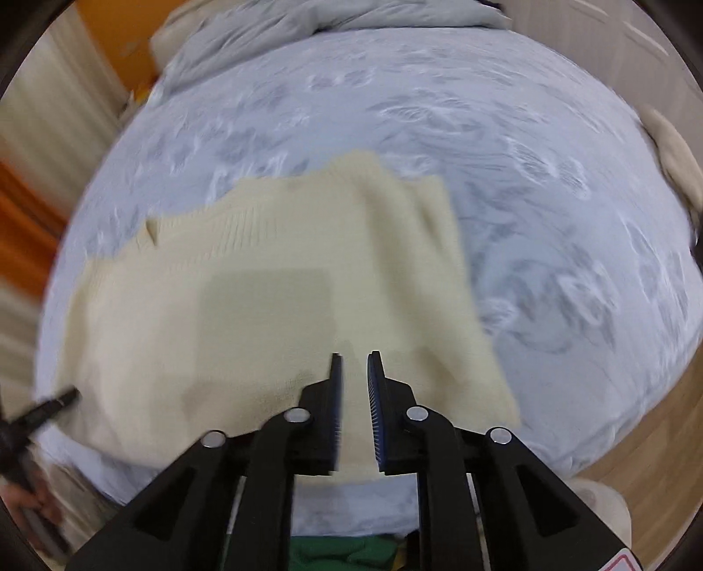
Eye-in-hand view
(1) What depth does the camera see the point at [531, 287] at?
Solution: 188 mm
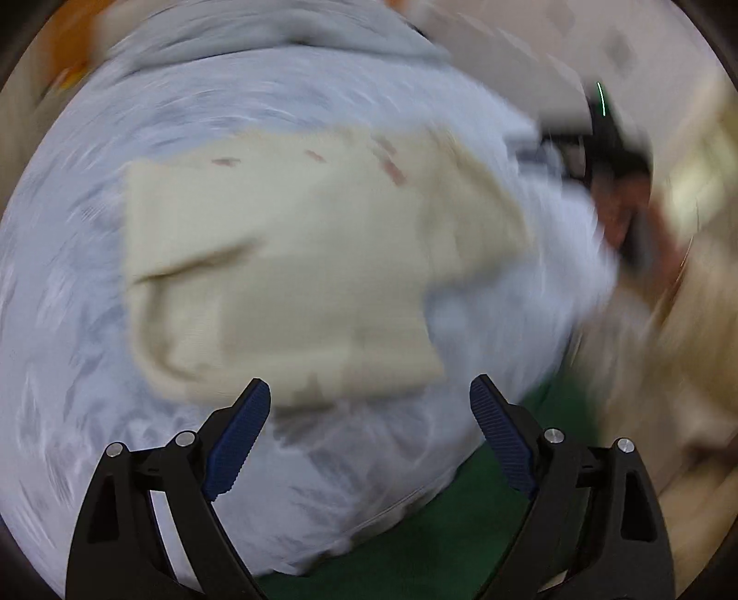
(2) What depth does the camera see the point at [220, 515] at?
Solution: 146 mm
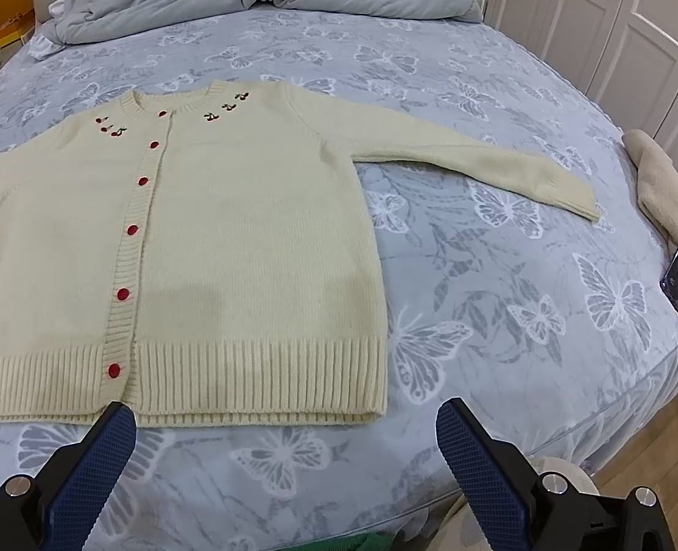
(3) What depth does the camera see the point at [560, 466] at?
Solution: 229 mm
